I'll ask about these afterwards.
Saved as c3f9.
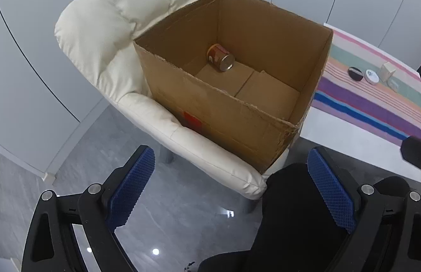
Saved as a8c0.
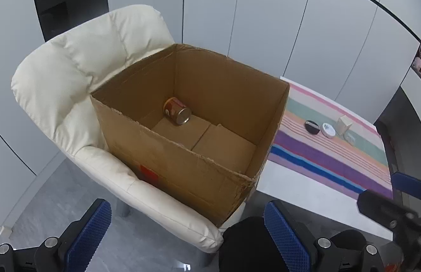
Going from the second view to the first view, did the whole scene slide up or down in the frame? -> up
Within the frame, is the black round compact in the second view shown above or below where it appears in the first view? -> below
